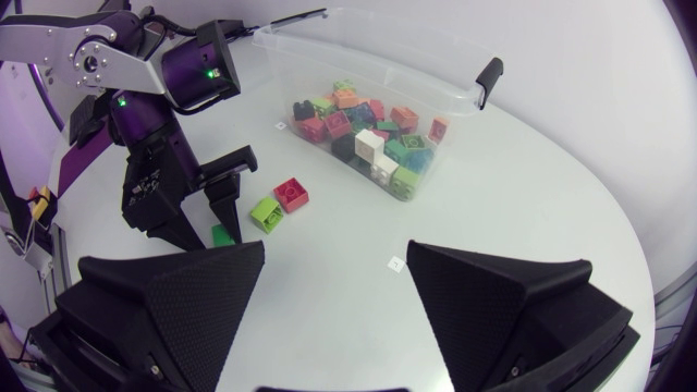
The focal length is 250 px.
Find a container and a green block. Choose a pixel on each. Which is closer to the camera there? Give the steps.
Container: pixel (383, 77), depth ~ 18.4 cm
Green block: pixel (267, 213), depth ~ 27.0 cm
Depths: 18.4 < 27.0
Closer: container
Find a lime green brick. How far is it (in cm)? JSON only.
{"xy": [405, 179], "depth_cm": 28.1}
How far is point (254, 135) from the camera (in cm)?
40.4
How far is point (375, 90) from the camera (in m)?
0.217
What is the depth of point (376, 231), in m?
0.290
